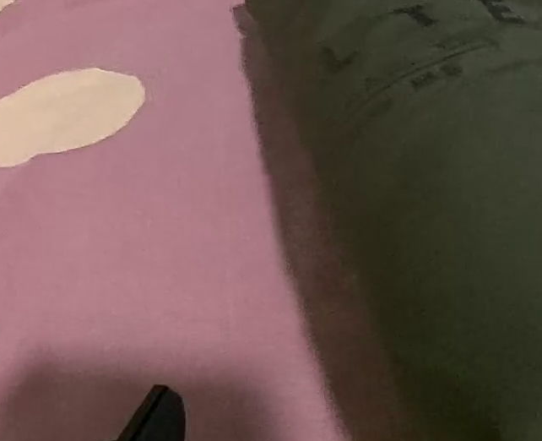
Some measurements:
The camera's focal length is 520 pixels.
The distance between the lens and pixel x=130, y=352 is 156 mm.
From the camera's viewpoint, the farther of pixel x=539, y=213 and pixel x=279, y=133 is pixel x=279, y=133.
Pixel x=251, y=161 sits 218 mm from the camera.
